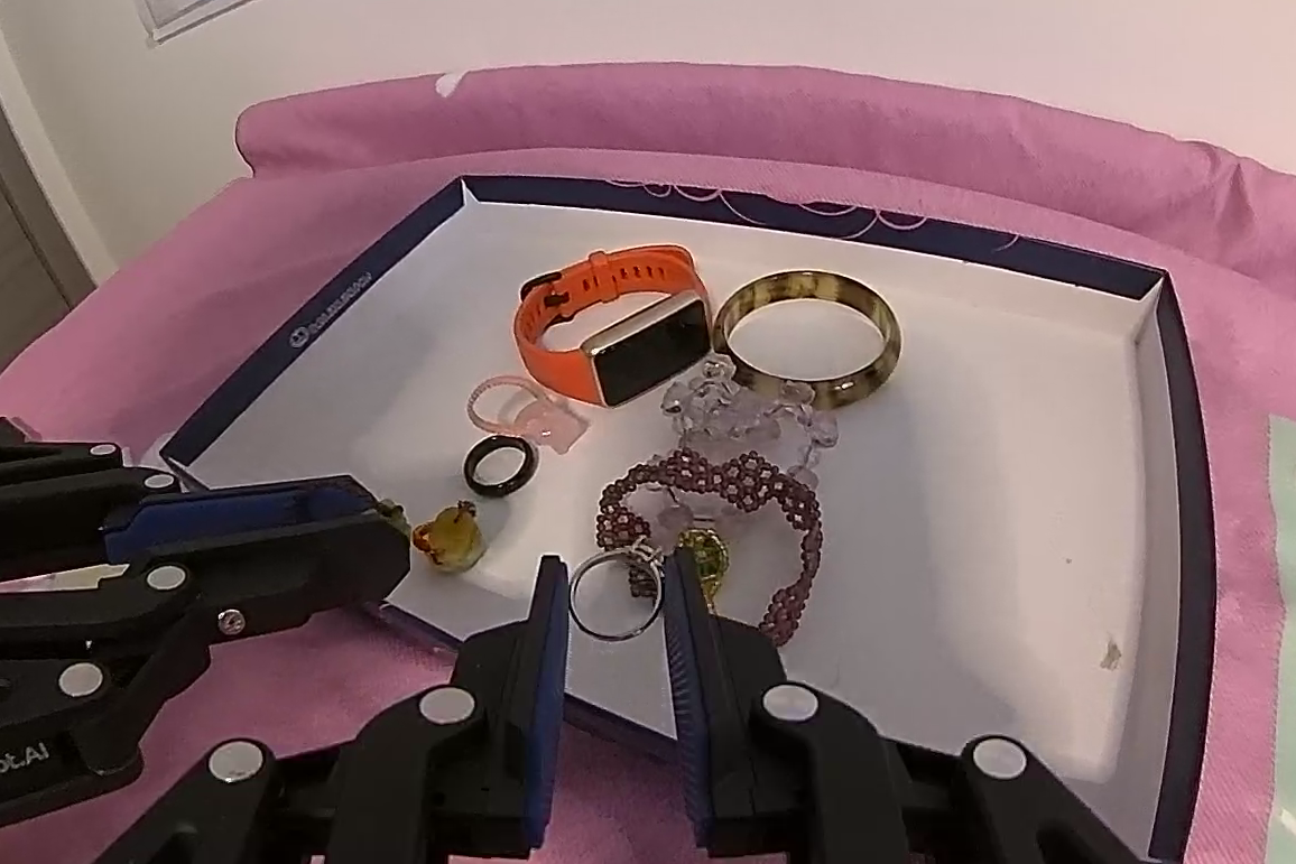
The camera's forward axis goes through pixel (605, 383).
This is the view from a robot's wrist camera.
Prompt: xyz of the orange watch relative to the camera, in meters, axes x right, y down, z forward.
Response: (0.009, -0.017, 0.207)

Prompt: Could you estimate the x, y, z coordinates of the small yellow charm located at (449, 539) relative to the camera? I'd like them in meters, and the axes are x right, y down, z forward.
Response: (-0.044, 0.036, 0.180)

